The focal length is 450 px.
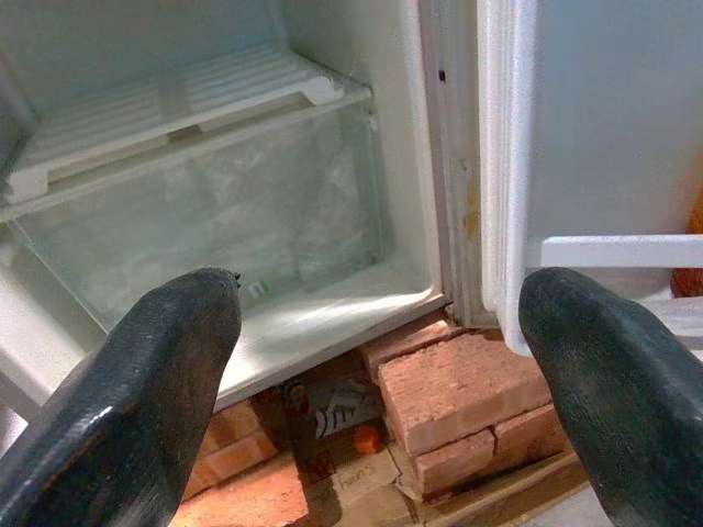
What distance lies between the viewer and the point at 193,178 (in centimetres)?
43.8

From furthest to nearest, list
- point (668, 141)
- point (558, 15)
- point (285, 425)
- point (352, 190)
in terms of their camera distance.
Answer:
point (285, 425) > point (352, 190) > point (668, 141) > point (558, 15)

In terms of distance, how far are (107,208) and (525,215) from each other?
370mm

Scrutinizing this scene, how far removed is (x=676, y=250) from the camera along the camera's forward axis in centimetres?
31.9

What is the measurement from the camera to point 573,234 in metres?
0.34

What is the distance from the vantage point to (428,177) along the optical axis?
1.421 feet

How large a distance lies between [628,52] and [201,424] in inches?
12.29

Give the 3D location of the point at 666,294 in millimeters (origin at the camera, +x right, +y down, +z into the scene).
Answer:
(246, 24, 355)

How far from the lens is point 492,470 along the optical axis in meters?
0.56

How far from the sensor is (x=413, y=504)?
0.56 metres

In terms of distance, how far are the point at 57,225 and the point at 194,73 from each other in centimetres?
24.6

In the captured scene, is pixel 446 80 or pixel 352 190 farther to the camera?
pixel 352 190

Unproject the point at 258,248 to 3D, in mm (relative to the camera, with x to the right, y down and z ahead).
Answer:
(-113, -19, 516)

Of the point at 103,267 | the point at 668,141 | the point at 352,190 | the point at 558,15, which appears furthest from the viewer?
the point at 352,190

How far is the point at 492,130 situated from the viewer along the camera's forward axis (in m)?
0.31

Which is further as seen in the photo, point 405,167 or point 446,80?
point 405,167

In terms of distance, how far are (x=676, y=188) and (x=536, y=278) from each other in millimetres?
312

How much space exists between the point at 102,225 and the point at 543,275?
436mm

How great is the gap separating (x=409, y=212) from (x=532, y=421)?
0.28m

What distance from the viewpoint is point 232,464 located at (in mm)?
569

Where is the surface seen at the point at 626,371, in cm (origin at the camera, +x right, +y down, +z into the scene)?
(3.9, 1.6, 6.5)

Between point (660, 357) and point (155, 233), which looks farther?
point (155, 233)

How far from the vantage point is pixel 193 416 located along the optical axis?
0.08 metres
